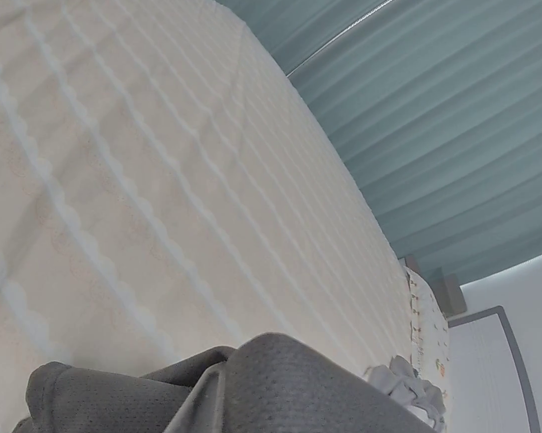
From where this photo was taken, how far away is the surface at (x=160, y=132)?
Roughly 326mm.

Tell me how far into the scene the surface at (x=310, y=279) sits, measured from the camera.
Roughly 475mm.

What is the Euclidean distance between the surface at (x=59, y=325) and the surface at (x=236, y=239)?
Roughly 242mm.

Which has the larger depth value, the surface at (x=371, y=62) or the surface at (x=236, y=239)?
The surface at (x=371, y=62).

